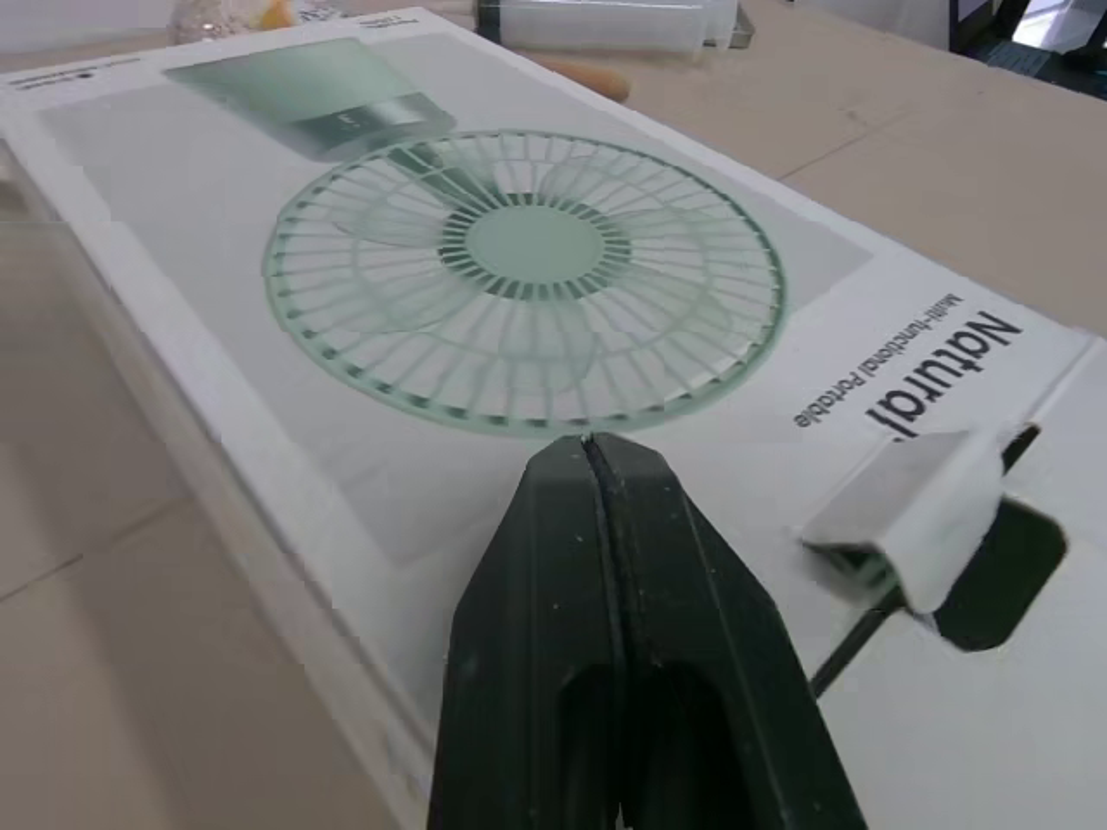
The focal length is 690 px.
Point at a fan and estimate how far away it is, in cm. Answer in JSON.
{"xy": [516, 280], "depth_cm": 13.8}
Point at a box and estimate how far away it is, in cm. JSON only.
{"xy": [377, 258], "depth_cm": 13.9}
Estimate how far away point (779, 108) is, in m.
0.44
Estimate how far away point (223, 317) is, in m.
0.12
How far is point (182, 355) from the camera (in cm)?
11.7
